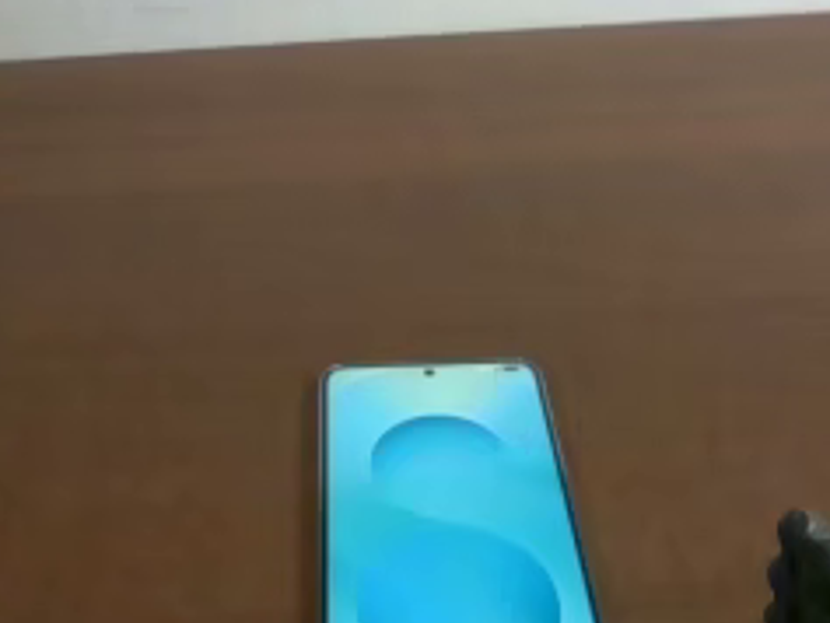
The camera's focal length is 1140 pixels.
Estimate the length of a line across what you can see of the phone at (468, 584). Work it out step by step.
Physical size ≈ 6.8 cm
Opposite edges: (323, 584), (590, 584)
Apparent size = 590 - 323 = 267 px
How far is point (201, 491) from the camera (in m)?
0.337
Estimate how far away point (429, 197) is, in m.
0.477
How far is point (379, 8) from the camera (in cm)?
61.1
